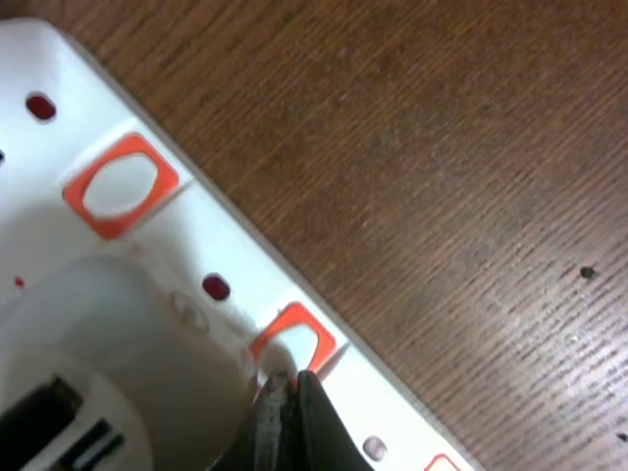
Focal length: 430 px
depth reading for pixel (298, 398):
8 cm
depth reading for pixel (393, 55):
12 cm
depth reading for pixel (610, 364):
13 cm
